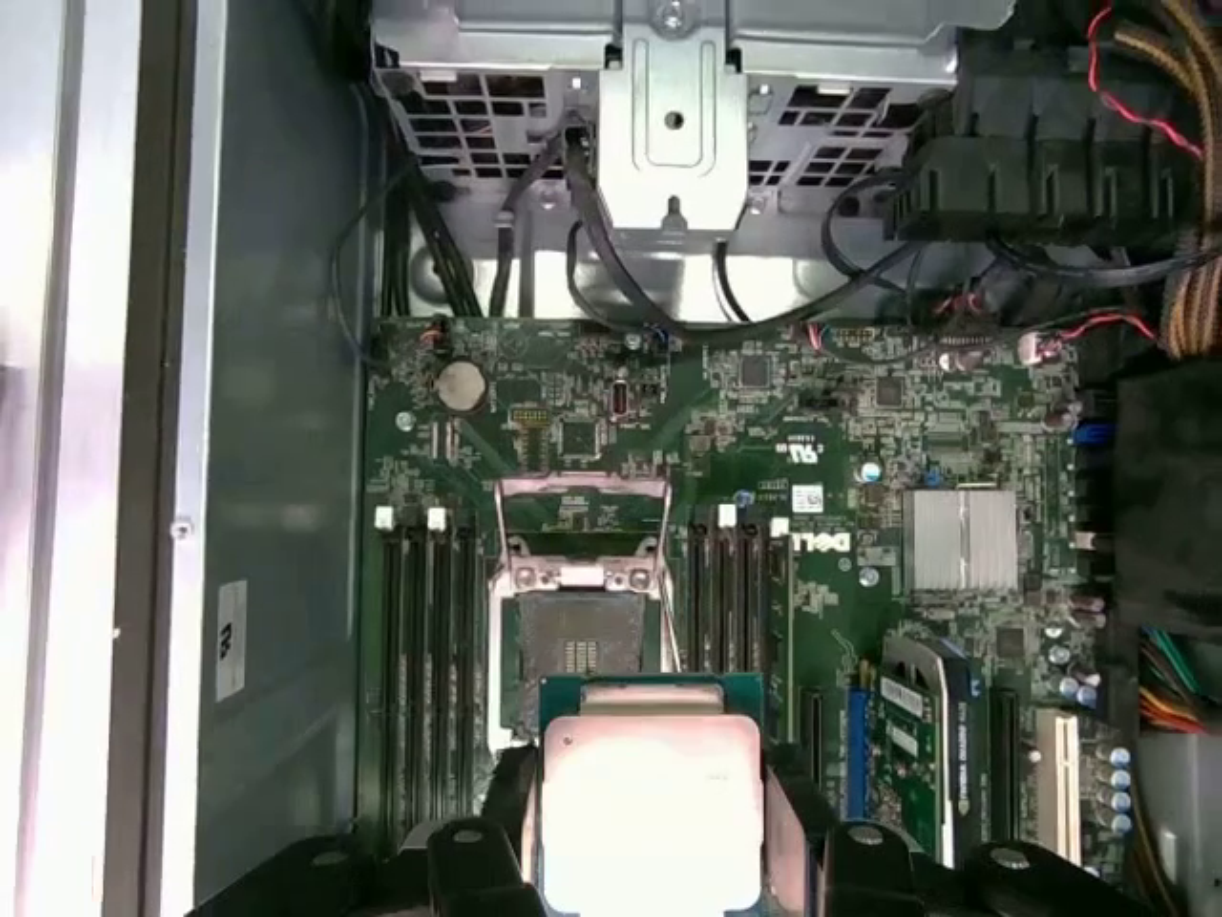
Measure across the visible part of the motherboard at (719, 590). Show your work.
True size ≈ 30.6 cm
Opposite edges: (363, 575), (1095, 606)
Apparent size = √((1095 - 363)² + (606 - 575)²) = 733 px
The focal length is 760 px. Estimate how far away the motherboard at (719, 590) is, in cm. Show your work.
Distance from the camera = focal length · true size / apparent size = 760 · 30.6 / 733 = 31.7 cm
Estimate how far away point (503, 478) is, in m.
0.315
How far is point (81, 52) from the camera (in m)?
0.338
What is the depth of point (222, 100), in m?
0.169
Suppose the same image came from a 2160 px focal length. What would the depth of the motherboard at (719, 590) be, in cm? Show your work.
Distance from the camera = focal length · true size / apparent size = 2160 · 30.6 / 733 = 90.2 cm
